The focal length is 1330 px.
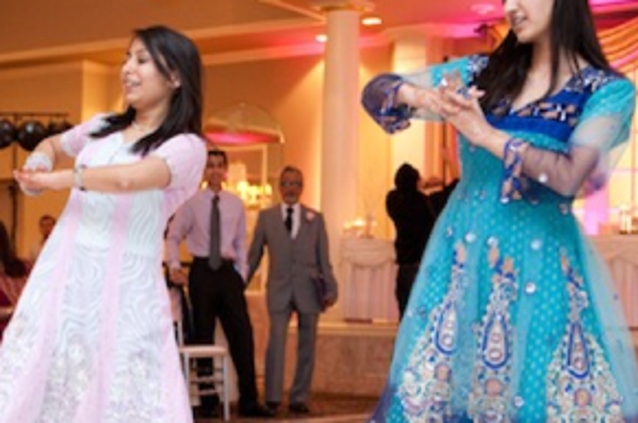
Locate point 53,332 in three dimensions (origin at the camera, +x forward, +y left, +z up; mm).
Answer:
(3216, 647, -293)

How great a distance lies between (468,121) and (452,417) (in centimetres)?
62

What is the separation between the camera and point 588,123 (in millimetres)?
2822

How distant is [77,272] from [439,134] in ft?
33.1

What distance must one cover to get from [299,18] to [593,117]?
10.1 metres

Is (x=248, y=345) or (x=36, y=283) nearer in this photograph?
(x=36, y=283)

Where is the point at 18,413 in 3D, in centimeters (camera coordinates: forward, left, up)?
(313, 72, -48)

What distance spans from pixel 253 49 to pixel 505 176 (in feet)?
38.7

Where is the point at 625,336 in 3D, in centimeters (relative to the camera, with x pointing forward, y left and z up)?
(288, -66, -27)

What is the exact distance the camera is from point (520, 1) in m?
2.92

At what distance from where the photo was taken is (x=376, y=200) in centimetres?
1349

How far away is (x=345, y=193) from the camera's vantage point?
11.8m

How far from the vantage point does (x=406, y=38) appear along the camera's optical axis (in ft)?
43.4

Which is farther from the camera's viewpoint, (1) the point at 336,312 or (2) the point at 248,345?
(1) the point at 336,312

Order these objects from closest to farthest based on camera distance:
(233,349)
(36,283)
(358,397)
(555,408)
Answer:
(555,408) → (36,283) → (233,349) → (358,397)

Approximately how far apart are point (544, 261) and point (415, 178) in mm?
6408

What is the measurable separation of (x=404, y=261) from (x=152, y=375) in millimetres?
6188

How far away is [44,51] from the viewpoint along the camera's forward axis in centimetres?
1476

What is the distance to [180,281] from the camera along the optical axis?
8.22 m

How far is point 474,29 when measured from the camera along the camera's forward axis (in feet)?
43.5

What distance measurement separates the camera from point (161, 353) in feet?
10.8

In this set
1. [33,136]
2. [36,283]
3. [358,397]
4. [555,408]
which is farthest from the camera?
[33,136]

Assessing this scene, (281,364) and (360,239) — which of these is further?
(360,239)
